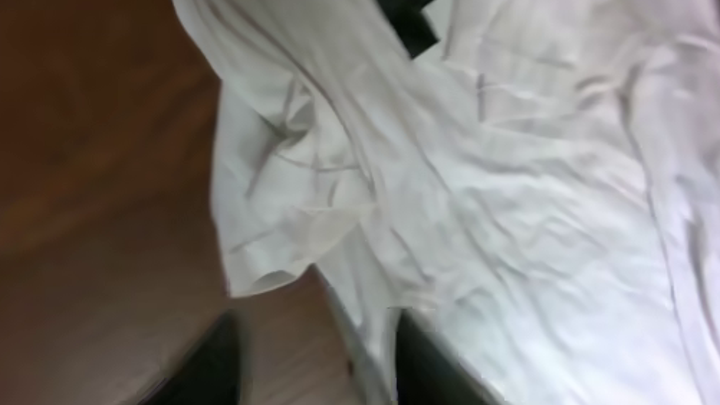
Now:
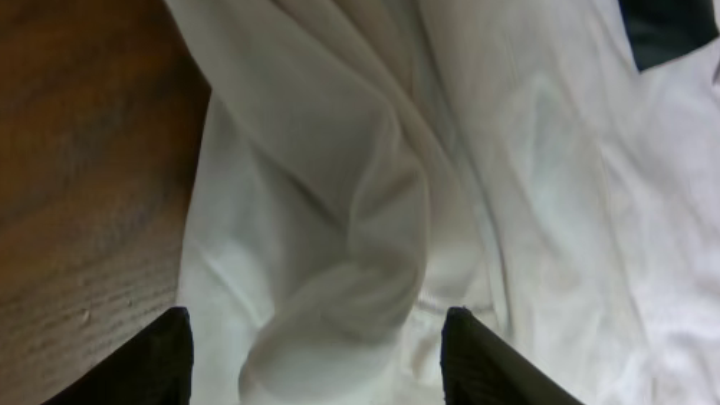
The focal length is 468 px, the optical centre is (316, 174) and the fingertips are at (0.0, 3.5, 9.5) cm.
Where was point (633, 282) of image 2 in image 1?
[429, 156]
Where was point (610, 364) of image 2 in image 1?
[429, 199]
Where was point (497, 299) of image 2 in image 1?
[362, 166]
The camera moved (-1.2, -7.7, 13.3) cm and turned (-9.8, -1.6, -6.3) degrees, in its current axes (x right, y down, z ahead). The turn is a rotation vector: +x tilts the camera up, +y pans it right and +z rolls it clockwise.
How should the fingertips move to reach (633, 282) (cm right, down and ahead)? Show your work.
Match in image 1: (429, 156)
Lens distortion: small
Corrected for the turn = (429, 156) rotated by (9.8, 1.6, 6.3) degrees = (451, 88)
Shift in y = 88 − 282 = -194 px
Pixels from centre = 88 − 174 = -86 px
Depth = (focal length × move down − pixels from centre × move ahead) ÷ shift = (468 × (-7.7) − (-86) × 13.3) ÷ (-194) = (-3603.6 − (-1143.8)) ÷ (-194) = -2459.8 ÷ (-194) = 12.7 cm
Right of the camera = (x − centre x) × depth ÷ focal length = (633 − 316) × 12.7 ÷ 468 = 8.6 cm
Down from the camera = (y − centre y) × depth ÷ focal length = (282 − 174) × 12.7 ÷ 468 = 2.9 cm
From the fingertips = (right, down, depth) − fingertips = (8.6, 2.9, 12.7) − (0.0, 3.5, 9.5) = (8.6, -0.6, 3.2) cm
Between the fingers? no
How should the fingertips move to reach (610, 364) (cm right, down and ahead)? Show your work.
Match in image 1: (429, 199)
Lens distortion: small
Corrected for the turn = (429, 199) rotated by (9.8, 1.6, 6.3) degrees = (444, 132)
Shift in y = 132 − 364 = -232 px
Pixels from centre = 132 − 174 = -42 px
Depth = (focal length × move down − pixels from centre × move ahead) ÷ shift = (468 × (-7.7) − (-42) × 13.3) ÷ (-232) = (-3603.6 − (-558.6)) ÷ (-232) = -3045 ÷ (-232) = 13.1 cm
Right of the camera = (x − centre x) × depth ÷ focal length = (610 − 316) × 13.1 ÷ 468 = 8.2 cm
Down from the camera = (y − centre y) × depth ÷ focal length = (364 − 174) × 13.1 ÷ 468 = 5.3 cm
From the fingertips = (right, down, depth) − fingertips = (8.2, 5.3, 13.1) − (0.0, 3.5, 9.5) = (8.2, 1.8, 3.6) cm
Between the fingers? no
